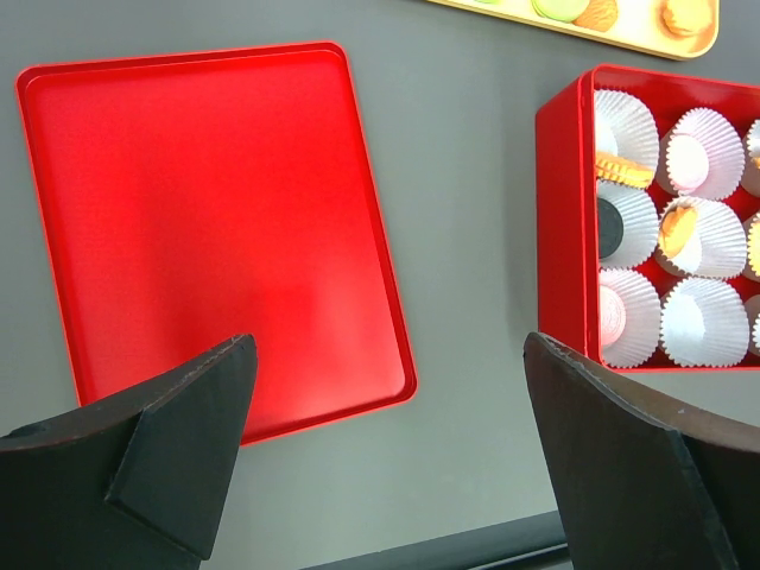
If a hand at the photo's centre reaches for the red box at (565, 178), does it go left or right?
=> right
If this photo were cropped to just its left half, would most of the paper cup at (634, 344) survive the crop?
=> no
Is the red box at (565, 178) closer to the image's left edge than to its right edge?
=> no
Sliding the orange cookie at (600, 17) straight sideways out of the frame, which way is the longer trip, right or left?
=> left
